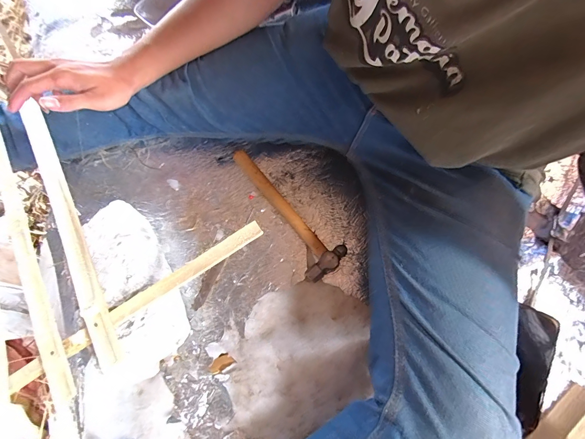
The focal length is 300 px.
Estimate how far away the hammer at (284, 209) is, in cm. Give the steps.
Edge pixels: (233, 154), (343, 257)
Physical size across the view ≈ 26.1 cm
Size in pixels = sqrt((343 - 233)^2 + (257 - 154)^2) = 151 px
Distance = focal length * physical size / size in pixels = 300 * 26.1 / 151 = 51.9 cm
